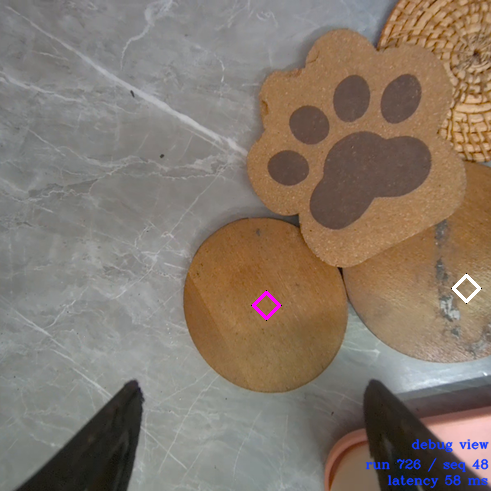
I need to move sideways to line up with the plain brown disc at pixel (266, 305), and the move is 1.0 cm right.
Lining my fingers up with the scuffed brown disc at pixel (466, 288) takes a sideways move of 12.3 cm right.
